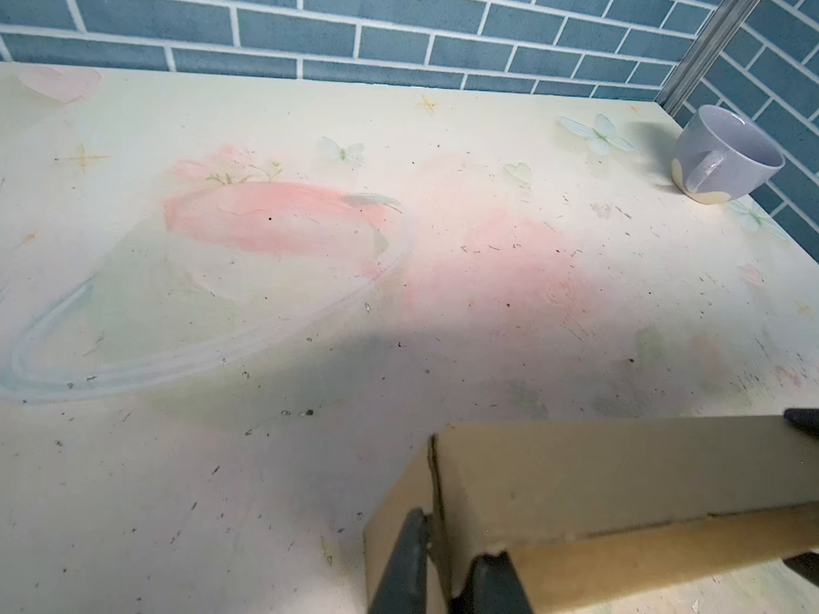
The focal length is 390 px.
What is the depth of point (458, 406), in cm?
27.1
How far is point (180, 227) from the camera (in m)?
0.289
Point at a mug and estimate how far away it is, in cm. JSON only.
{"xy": [727, 156], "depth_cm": 46.1}
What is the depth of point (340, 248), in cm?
31.9
